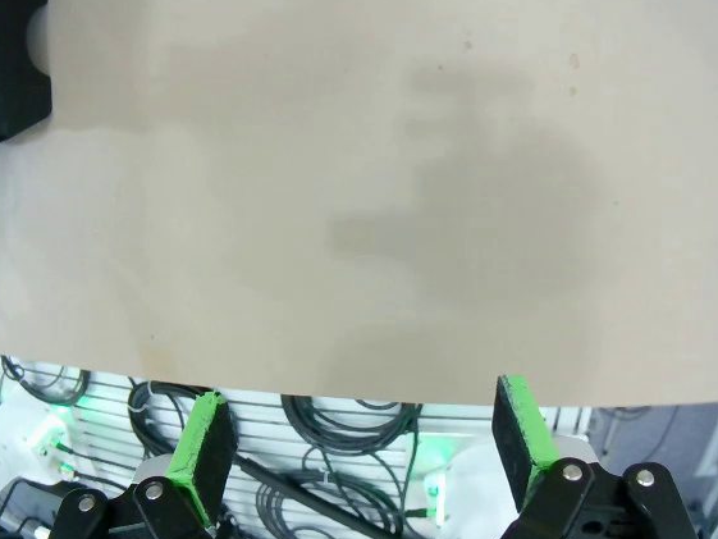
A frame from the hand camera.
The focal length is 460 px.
Question: Would pixel (28, 373) be farther from the viewpoint than pixel (154, 286)?
Answer: Yes.

Question: distance camera pixel (356, 275)
A rough figure will do. Answer in a sentence.
Answer: The camera is separated from pixel (356, 275) by 37 centimetres.

Question: So how far is pixel (485, 361) from pixel (154, 286)? A rough figure will do. Answer in a sentence.
Answer: Pixel (485, 361) and pixel (154, 286) are 31 centimetres apart.

Question: Report the depth value at pixel (571, 138). A rough figure will do. Answer in a sentence.
Answer: The camera is separated from pixel (571, 138) by 30 centimetres.

Question: What's the camera's distance to pixel (370, 48)? A rough figure will do. Answer in a sentence.
Answer: Measured from the camera, pixel (370, 48) is 31 centimetres away.

